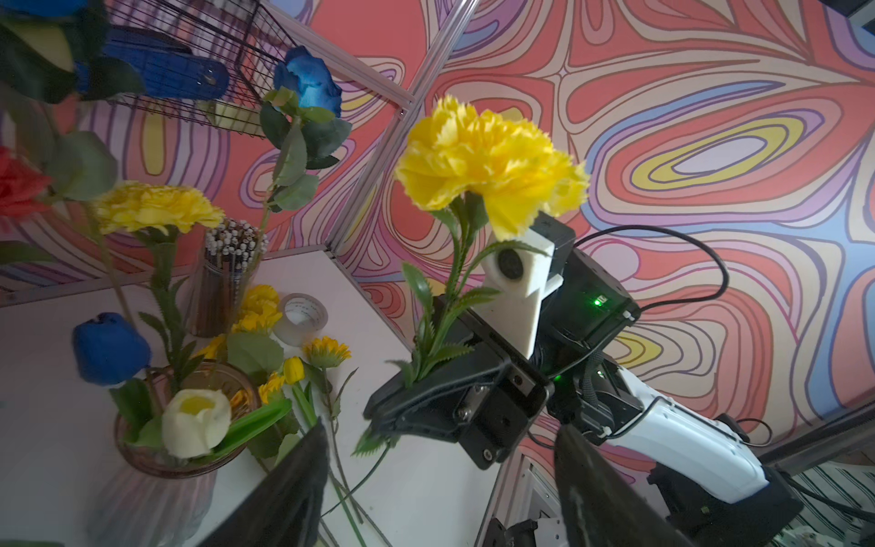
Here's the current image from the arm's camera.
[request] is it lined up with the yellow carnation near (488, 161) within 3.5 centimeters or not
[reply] no
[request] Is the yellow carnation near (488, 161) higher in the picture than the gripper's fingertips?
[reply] yes
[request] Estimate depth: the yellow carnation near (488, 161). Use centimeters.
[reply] 9.8
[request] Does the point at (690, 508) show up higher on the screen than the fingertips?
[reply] no
